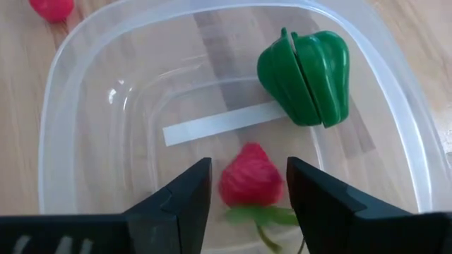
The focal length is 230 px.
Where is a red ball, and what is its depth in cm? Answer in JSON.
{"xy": [54, 13], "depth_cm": 14.7}
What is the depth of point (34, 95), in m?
0.14
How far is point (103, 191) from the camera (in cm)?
13.2
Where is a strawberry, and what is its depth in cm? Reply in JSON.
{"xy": [251, 183], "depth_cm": 11.2}
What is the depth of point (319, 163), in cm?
14.3
